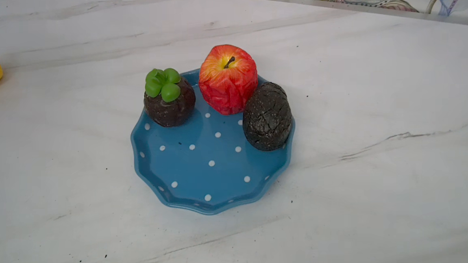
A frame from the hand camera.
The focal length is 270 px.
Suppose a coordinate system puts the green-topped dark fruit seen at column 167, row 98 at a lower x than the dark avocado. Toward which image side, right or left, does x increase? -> Right
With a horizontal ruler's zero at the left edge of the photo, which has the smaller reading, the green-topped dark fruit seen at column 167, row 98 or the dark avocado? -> The green-topped dark fruit
